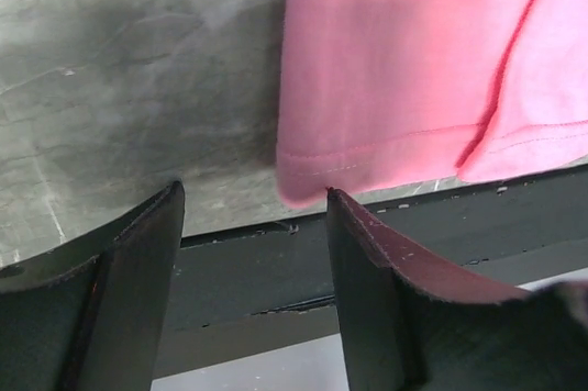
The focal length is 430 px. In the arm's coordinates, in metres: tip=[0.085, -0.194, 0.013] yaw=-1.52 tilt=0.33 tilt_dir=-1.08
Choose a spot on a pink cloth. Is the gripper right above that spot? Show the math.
Pink cloth: at (454, 23)
Going straight down, the gripper lands at: (247, 178)
Offset right in the picture ≈ 0.062 m
Offset up in the picture ≈ 0.056 m
Picture right, in the arm's axes = (cos(yaw), sin(yaw)) = (cos(-1.52), sin(-1.52)) = (0.051, -0.999)
Picture up, in the arm's axes = (-sin(yaw), cos(yaw)) = (0.999, 0.051)
Move = offset right * picture right + offset up * picture up = 0.062 * (0.051, -0.999) + 0.056 * (0.999, 0.051) = (0.059, -0.059) m
Target = tip + move = (0.085, -0.194) + (0.059, -0.059) = (0.144, -0.253) m
Distance to move = sqrt(0.059^2 + (-0.059)^2) = 0.083 m
Lined up (within 0.02 m)? 0.083 >= 0.02, so no
